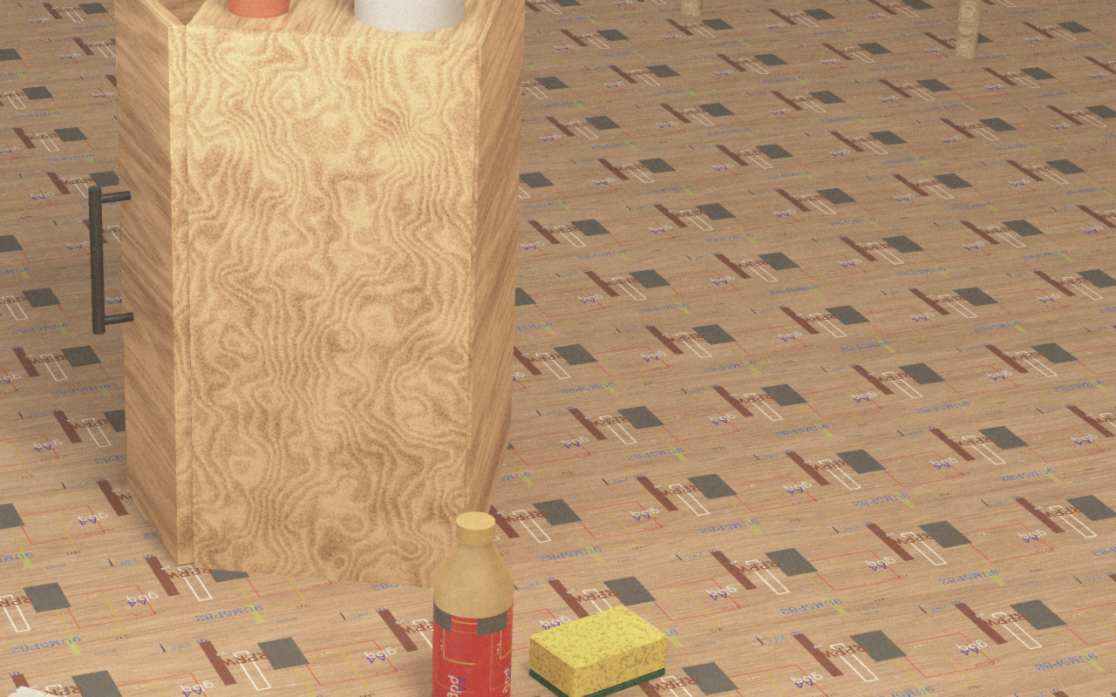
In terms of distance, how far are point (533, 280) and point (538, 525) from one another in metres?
0.557

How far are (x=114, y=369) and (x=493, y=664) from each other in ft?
2.446

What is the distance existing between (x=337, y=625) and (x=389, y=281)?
0.947 ft

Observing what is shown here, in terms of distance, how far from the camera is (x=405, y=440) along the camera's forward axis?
2429 millimetres

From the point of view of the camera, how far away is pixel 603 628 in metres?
2.354

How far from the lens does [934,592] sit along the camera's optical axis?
2.508m

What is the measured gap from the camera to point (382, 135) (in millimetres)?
2323

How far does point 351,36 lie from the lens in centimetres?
229.8

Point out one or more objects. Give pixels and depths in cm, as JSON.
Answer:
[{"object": "bottle", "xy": [472, 615], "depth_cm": 223.5}]

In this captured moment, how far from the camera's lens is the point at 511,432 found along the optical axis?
2.764 meters

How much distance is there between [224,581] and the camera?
2480 mm

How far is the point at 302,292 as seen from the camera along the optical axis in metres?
2.386

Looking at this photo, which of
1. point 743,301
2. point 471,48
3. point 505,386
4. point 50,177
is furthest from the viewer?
point 50,177

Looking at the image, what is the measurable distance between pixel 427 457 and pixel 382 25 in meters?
0.365

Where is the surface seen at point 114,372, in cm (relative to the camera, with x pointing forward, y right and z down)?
(285.4, -43.0, 2.3)

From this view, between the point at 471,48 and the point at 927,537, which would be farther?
the point at 927,537

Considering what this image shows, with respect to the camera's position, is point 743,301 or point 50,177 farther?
point 50,177

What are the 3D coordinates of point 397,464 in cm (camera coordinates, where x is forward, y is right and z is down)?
(243.9, -13.3, 9.6)
